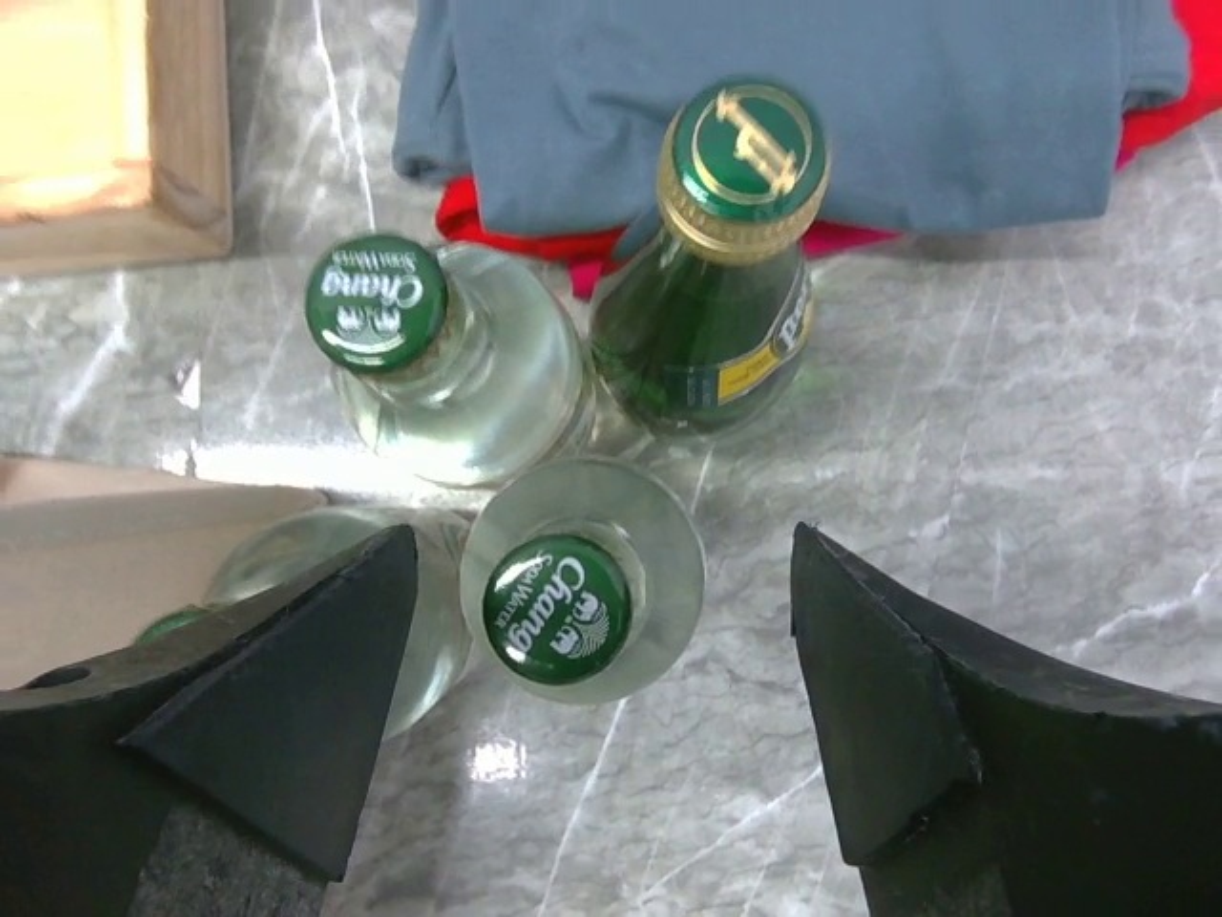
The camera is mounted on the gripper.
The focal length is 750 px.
breadth of the Chang bottle at (x=461, y=377) ... 5.9 cm.
range the grey cloth at (x=969, y=113) to the Chang bottle at (x=461, y=377) ... 21.1 cm.
range to the grey cloth ... 25.9 cm.
